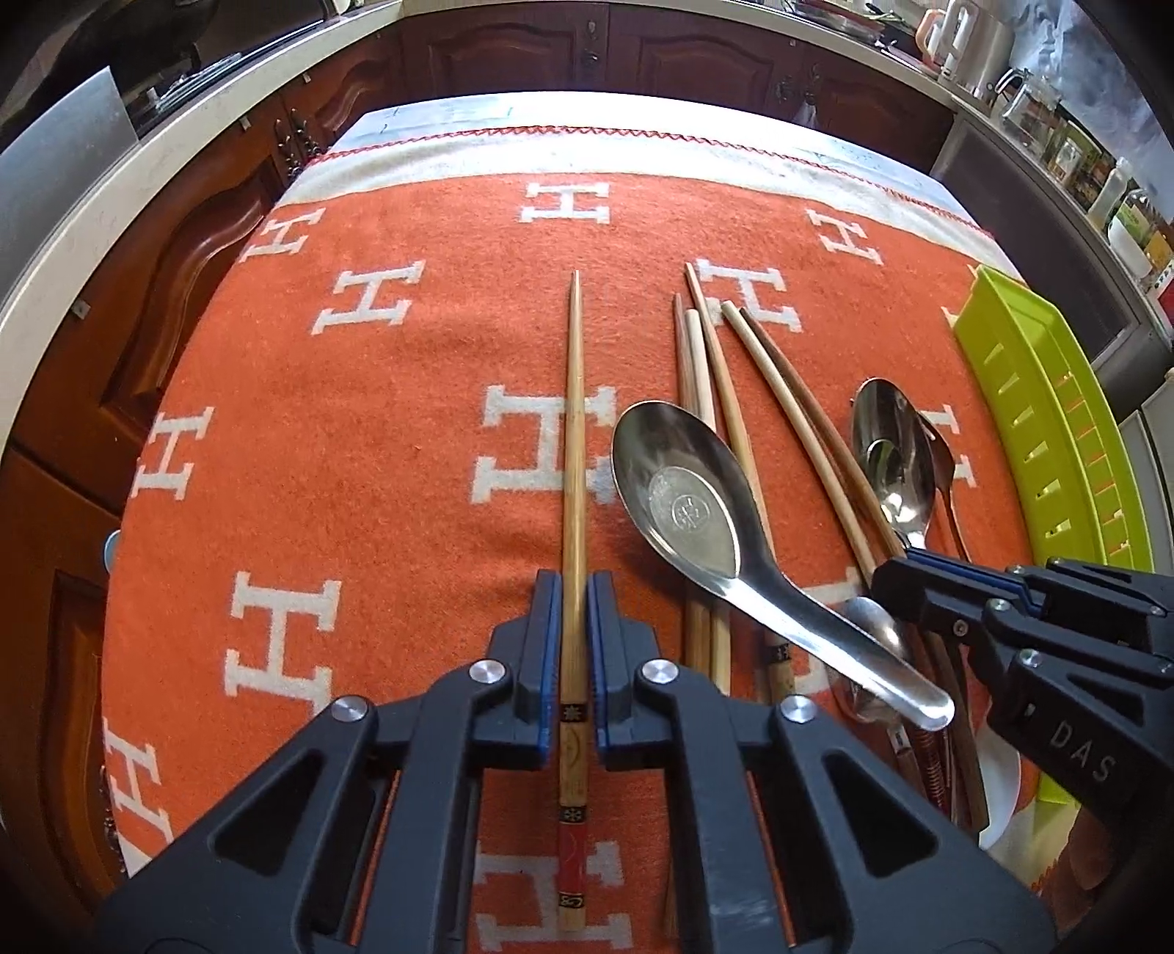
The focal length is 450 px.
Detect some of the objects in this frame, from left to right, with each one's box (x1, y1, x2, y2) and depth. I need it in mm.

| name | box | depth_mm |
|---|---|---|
| silver spoon | [612, 401, 954, 731] | 133 |
| silver spoon | [829, 597, 925, 795] | 109 |
| silver spoon | [851, 379, 936, 549] | 139 |
| silver spoon | [919, 413, 971, 562] | 136 |

